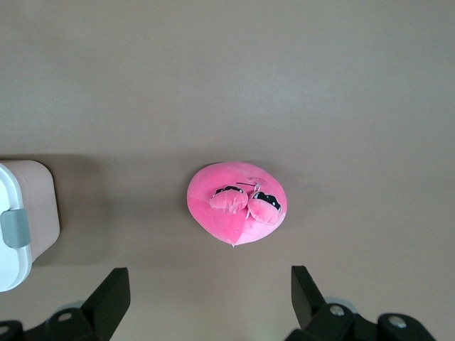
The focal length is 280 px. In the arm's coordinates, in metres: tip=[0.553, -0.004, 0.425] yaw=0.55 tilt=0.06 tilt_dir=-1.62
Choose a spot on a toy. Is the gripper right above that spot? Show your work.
Toy: at (237, 202)
Where the gripper would land: (227, 175)
Gap right in the image: about 0.016 m
Gap up in the image: about -0.026 m
Image right, in the arm's axes = (cos(yaw), sin(yaw)) = (cos(0.55), sin(0.55)) = (0.853, 0.523)
Image up, in the arm's axes = (-sin(yaw), cos(yaw)) = (-0.523, 0.853)
Move = gap right * image right + gap up * image up = 0.016 * (0.853, 0.523) + (-0.026) * (-0.523, 0.853) = (0.027, -0.014) m
Target = tip + move = (0.553, -0.004) + (0.027, -0.014) = (0.580, -0.018) m
Distance to move = sqrt(0.027^2 + (-0.014)^2) = 0.030 m
Lined up (within 0.02 m)? 0.030 >= 0.02, so no
